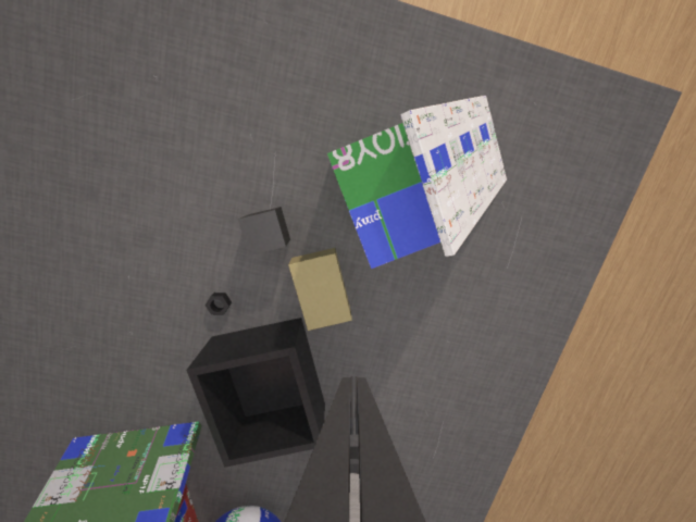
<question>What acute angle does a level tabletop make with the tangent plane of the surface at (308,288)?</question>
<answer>0°</answer>
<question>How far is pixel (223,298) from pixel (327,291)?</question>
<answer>99 mm</answer>
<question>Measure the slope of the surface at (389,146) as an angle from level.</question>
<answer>0°</answer>
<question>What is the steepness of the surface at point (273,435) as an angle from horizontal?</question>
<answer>90°</answer>
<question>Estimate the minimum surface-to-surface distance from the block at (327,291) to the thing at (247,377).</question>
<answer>7 mm</answer>
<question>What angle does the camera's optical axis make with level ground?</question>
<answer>75°</answer>
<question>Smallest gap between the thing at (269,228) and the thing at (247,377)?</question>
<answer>77 mm</answer>
